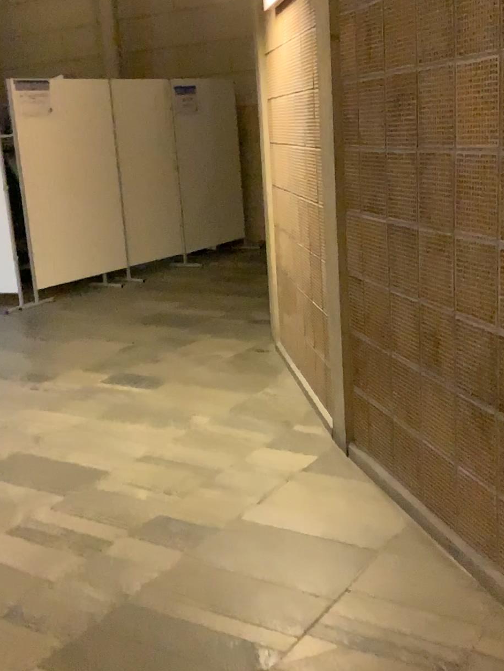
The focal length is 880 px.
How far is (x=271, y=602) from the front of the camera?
274cm

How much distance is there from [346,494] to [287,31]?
2.06 metres

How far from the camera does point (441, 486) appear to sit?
9.93ft

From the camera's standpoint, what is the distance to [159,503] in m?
3.52

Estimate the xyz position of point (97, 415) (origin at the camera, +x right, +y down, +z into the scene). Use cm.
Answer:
(-81, 43, 464)

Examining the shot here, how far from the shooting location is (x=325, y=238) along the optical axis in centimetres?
396

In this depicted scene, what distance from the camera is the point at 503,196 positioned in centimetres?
240

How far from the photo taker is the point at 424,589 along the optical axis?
2749 millimetres

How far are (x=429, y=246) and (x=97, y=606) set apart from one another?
157 centimetres

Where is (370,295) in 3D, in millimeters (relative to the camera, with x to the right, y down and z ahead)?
(462, -153, 3431)

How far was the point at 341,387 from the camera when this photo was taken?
390 cm

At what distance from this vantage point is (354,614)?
2640 millimetres

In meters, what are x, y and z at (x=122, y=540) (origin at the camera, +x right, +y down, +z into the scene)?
(-0.47, 0.75, 3.22)

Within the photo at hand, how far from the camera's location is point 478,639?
2475 millimetres

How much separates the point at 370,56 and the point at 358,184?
49 centimetres
